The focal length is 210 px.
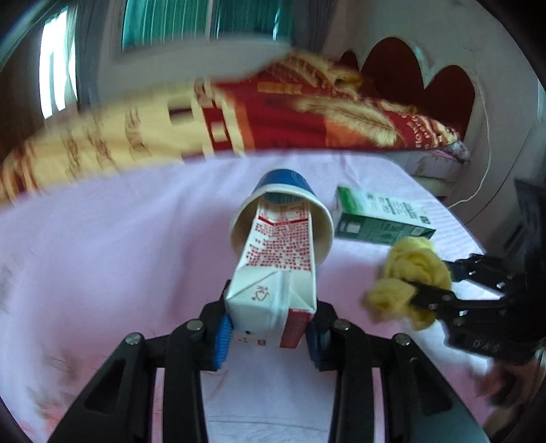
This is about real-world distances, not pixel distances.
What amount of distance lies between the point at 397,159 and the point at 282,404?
2.144 ft

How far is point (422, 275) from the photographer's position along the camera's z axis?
4.76 inches

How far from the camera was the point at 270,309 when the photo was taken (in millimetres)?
75

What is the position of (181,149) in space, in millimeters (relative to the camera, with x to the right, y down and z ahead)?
(-160, -157, 348)

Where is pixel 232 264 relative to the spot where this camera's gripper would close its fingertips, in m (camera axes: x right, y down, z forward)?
(-0.030, -0.005, 0.057)

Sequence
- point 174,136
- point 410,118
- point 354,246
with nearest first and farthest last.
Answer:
point 354,246, point 174,136, point 410,118

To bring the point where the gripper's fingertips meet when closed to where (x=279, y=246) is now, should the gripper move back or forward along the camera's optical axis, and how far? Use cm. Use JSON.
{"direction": "back", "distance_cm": 3.5}

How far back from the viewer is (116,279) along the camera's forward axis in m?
0.16

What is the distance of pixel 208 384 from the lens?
0.11 metres

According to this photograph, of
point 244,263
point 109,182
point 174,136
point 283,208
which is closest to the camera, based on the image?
point 244,263

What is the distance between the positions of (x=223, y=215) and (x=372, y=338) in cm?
20.2

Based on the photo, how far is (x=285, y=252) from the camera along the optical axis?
0.304 ft

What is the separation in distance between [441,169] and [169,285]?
37.72 inches

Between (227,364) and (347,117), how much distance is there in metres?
0.52

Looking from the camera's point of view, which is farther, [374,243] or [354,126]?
[354,126]

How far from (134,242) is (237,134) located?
27.4cm

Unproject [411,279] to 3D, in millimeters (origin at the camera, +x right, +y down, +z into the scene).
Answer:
(110, 36, 129)

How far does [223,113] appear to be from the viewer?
0.35 metres

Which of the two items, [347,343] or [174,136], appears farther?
[174,136]

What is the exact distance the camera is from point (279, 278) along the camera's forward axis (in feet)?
0.27

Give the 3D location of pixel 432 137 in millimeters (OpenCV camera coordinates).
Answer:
(578, -332, 496)

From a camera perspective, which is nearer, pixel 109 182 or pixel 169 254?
pixel 169 254

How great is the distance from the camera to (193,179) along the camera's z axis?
0.29 metres

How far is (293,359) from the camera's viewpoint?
12.8 cm

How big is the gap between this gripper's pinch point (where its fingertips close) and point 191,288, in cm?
7.3

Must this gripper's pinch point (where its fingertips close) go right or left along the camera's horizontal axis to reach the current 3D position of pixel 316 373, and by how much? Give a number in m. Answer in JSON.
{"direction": "right", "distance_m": 0.036}

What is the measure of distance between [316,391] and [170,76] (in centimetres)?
192.6
